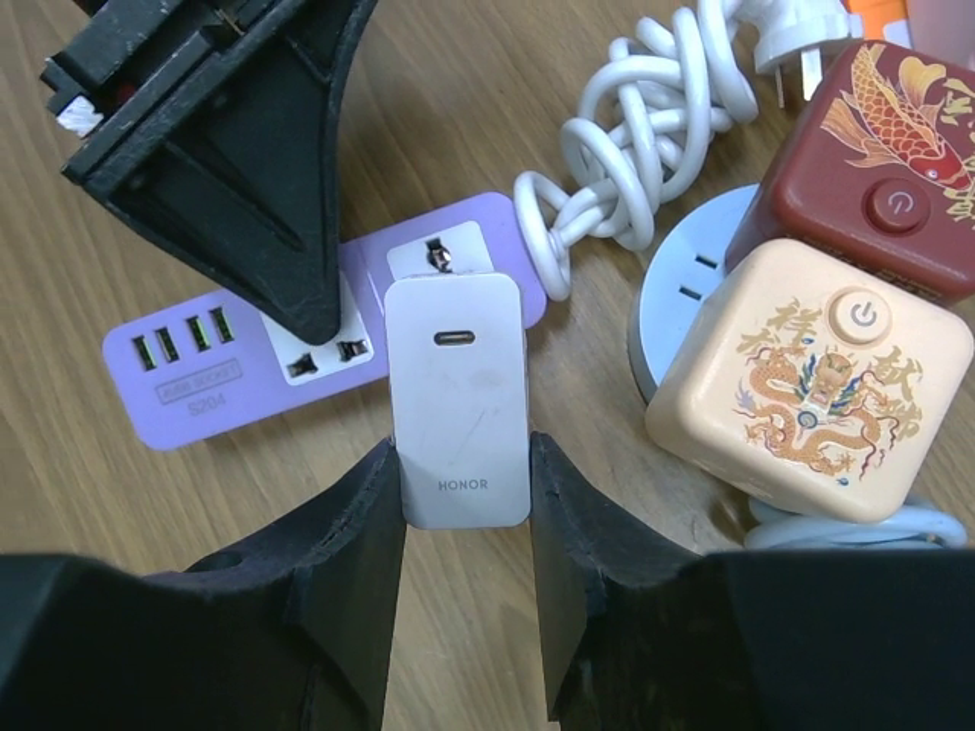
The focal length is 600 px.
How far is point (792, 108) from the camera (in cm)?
23.9
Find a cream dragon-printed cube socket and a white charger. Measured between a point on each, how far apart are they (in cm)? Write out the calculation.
Cream dragon-printed cube socket: at (811, 384), depth ≈ 13.6 cm
White charger: at (454, 334), depth ≈ 12.9 cm
Difference across the image ≈ 8.1 cm
Depth difference = 13.6 - 12.9 = 0.7 cm
Distance = √(difference across the image² + depth difference²) = √(8.1² + 0.7²) = 8.1 cm
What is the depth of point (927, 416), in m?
0.133
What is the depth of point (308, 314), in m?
0.195
